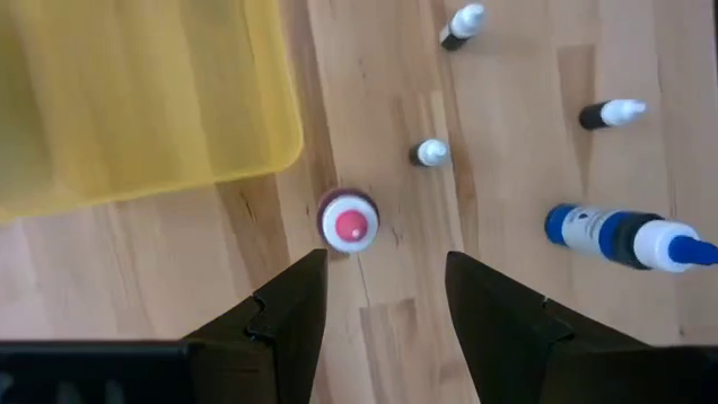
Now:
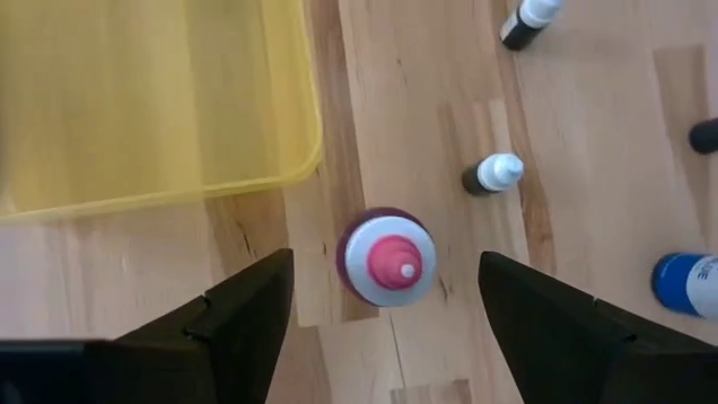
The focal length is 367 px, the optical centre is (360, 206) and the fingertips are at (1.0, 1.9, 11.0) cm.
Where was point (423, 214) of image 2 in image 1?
[380, 182]
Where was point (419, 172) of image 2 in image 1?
[376, 149]
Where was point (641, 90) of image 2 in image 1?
[546, 81]
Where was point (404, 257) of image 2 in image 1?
[361, 223]
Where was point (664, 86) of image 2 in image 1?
[563, 77]
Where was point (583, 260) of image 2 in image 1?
[497, 213]
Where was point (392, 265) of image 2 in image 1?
[353, 229]
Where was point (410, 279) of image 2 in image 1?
[367, 235]
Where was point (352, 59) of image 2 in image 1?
[322, 61]
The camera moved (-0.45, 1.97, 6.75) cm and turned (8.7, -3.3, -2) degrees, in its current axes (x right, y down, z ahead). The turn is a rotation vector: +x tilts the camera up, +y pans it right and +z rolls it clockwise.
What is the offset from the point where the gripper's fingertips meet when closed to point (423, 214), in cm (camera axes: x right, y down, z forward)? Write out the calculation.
In image 1: (380, 182)
Lens distortion: small
Without the rotation = (380, 182) rotated by (-8.7, 3.3, 2) degrees = (401, 239)
Parallax in y = 239 - 214 = 25 px
Pixels from centre = 239 - 206 = 33 px
Depth = (focal length · move down - pixels from centre · move ahead) / parallax = (367 · 1.97 - 33 · 6.75) / 25 = (722.99 - 222.75) / 25 = 500.24 / 25 = 20.0 cm
Right of the camera = (x - centre x) · depth / focal length = (423 - 360) · 20.0 / 367 = 3.4 cm
Down from the camera = (y - centre y) · depth / focal length = (214 - 206) · 20.0 / 367 = 0.4 cm
From the fingertips = (right, down, depth) - fingertips = (3.4, 0.4, 20.0) - (1.0, 1.9, 11.0) = (2.4, -1.5, 9.0) cm
Between the fingers? no
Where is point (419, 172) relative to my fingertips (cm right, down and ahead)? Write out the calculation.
In image 1: (376, 149)
Lens distortion: small
Without the rotation = (376, 149) rotated by (-8.7, 3.3, 2) degrees = (398, 206)
Parallax in y = 206 - 172 = 34 px
Pixels from centre = 206 - 206 = 0 px
Depth = (focal length · move down - pixels from centre · move ahead) / parallax = (367 · 1.97 - 0 · 6.75) / 34 = (722.99 - 0) / 34 = 722.99 / 34 = 21.3 cm
Right of the camera = (x - centre x) · depth / focal length = (419 - 360) · 21.3 / 367 = 3.4 cm
Down from the camera = (y - centre y) · depth / focal length = (172 - 206) · 21.3 / 367 = -2.0 cm
From the fingertips = (right, down, depth) - fingertips = (3.4, -2.0, 21.3) - (1.0, 1.9, 11.0) = (2.4, -3.9, 10.3) cm
Between the fingers? no
